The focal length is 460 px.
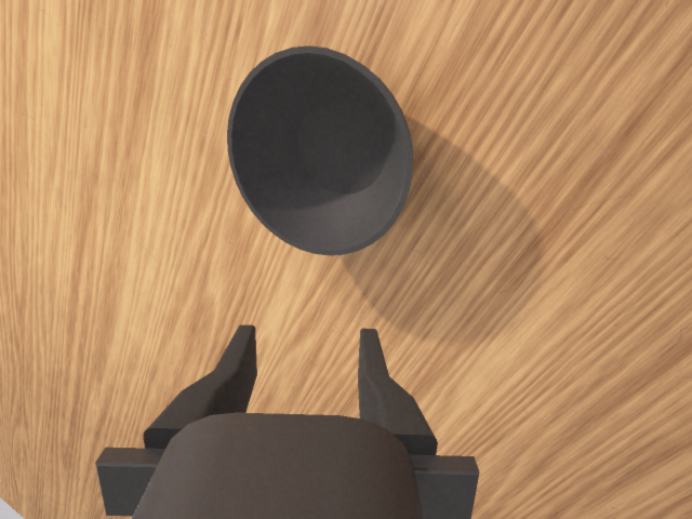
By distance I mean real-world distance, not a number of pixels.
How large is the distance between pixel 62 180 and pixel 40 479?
1.757ft

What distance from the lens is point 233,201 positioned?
1.020 feet

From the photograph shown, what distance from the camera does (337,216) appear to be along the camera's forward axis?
265 millimetres

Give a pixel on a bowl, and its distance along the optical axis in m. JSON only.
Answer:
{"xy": [320, 150], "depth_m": 0.263}

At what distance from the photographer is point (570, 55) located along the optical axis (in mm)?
199

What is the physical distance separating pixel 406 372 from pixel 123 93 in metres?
0.27

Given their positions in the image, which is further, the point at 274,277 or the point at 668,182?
the point at 274,277

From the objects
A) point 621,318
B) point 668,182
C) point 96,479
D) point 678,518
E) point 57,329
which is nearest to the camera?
point 668,182

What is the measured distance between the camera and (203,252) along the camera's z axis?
1.122 feet

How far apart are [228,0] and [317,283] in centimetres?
17.5

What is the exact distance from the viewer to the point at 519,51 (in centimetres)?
20.6

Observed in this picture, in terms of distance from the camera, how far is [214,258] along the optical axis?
1.116ft

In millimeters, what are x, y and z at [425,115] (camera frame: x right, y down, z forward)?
(41, -74, 235)

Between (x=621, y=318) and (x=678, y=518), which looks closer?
(x=621, y=318)

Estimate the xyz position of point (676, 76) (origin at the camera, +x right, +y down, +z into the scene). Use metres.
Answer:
(0.135, -0.075, 0.187)

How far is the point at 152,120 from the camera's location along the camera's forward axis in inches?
12.26

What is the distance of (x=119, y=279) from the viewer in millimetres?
399

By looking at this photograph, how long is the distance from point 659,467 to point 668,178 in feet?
0.55
